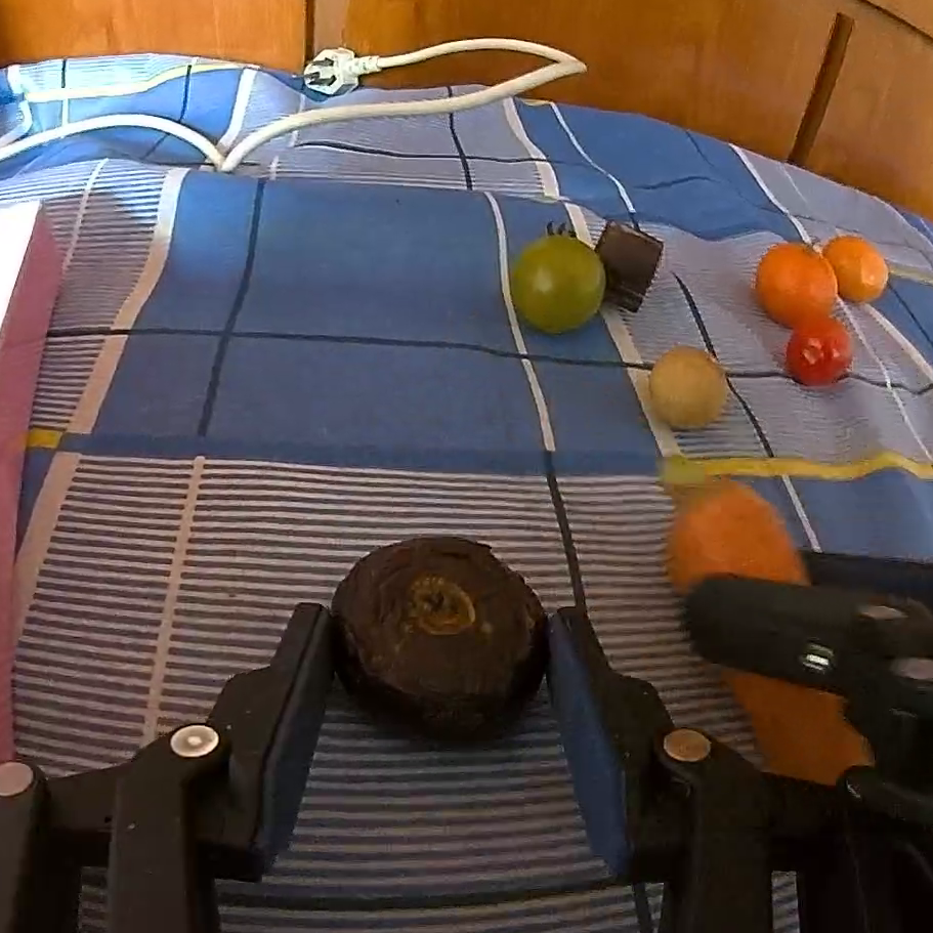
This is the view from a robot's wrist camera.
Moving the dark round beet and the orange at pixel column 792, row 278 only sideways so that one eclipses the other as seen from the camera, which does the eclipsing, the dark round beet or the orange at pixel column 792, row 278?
The dark round beet
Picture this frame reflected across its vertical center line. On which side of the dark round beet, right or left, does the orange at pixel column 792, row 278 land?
Left
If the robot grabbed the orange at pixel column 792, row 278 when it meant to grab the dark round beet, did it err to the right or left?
Right
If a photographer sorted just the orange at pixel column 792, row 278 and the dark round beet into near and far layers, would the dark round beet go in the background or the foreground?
The foreground
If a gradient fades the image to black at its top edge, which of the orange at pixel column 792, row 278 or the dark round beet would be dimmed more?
The orange
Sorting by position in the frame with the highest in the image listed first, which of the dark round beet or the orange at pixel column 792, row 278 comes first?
The orange
